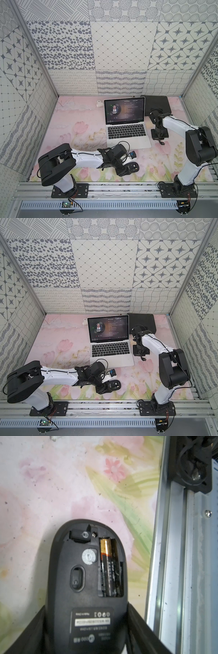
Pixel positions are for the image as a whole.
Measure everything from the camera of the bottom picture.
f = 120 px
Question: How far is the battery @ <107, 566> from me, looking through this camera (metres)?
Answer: 0.091

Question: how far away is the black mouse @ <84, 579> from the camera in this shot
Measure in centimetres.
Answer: 7.8

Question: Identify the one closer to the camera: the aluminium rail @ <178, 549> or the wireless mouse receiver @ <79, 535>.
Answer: wireless mouse receiver

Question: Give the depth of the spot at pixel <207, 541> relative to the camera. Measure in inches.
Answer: 7.5

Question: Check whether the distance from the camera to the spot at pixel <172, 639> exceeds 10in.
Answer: Nope

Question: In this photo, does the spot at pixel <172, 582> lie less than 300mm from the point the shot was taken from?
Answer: Yep

